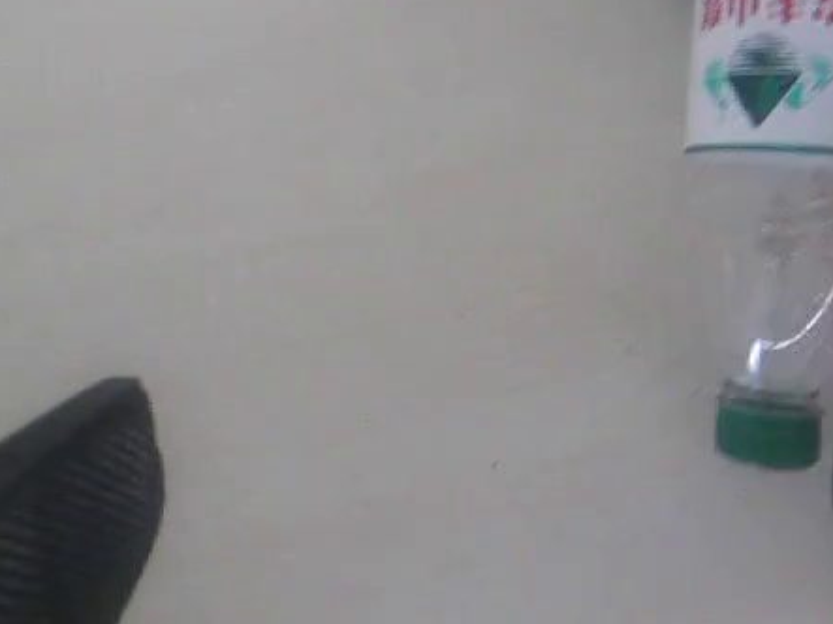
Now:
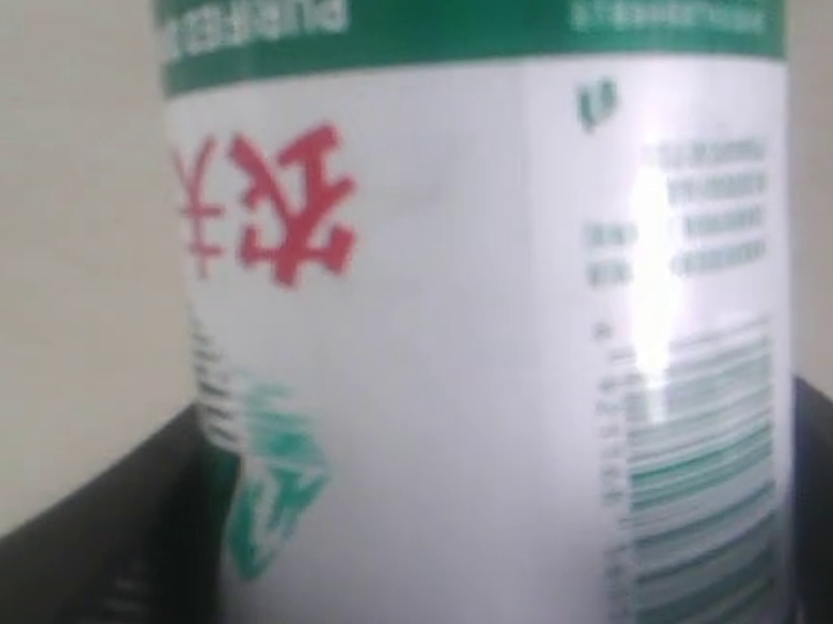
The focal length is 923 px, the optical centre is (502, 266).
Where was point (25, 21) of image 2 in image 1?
out of view
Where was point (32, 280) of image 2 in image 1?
out of view
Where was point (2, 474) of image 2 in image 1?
out of view
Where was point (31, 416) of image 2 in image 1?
out of view
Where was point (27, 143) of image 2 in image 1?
out of view
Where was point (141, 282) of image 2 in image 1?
out of view
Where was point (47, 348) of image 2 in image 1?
out of view
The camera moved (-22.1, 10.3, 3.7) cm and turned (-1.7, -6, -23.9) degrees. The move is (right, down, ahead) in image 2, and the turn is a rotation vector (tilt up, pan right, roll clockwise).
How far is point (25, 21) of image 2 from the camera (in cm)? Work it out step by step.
Match in image 1: out of view, so can't triangulate
Depth: about 36.3 cm
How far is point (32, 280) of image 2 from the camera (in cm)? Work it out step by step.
Match in image 1: out of view, so can't triangulate
Depth: about 36.2 cm
